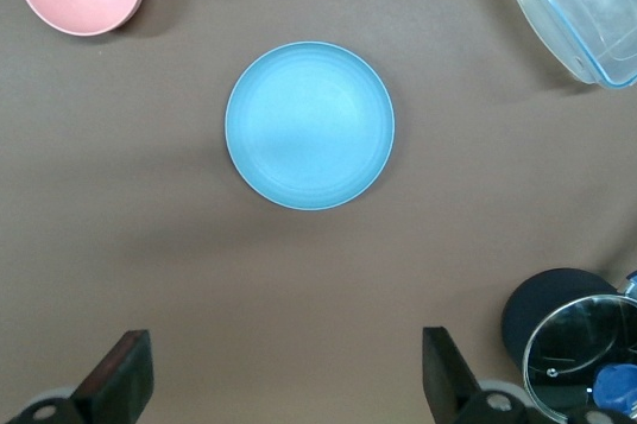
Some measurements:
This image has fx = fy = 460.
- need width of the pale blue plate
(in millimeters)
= 202
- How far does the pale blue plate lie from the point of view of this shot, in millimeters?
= 558
